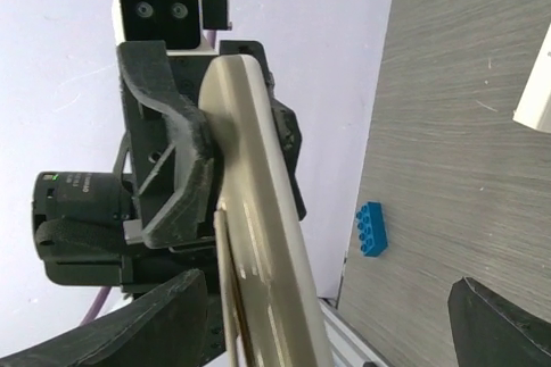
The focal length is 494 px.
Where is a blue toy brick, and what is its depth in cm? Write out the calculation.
Position in the image: (371, 229)
Endpoints: (367, 202), (375, 258)
Apparent span = √((375 − 367)² + (258 − 202)²) = 57 px
Real span ≈ 7.2 cm
Distance from the camera = focal length × real span / apparent span = 494 × 7.2 / 57 = 62.4 cm
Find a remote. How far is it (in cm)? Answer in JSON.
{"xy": [268, 253], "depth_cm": 15.1}
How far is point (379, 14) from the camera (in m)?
0.699
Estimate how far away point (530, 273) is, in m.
0.389
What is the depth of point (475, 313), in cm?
12.5
